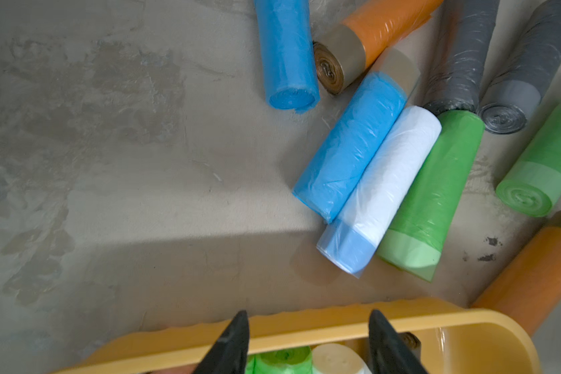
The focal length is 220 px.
nearer jaws the light green roll near <284, 367> vs the grey roll near <518, 88> ... The light green roll
end effector move to the blue roll near <290, 82> (L/R, U/D, F/B) ... Left: 0.6 inches, then up: 3.2 inches, then forward: 5.1 inches
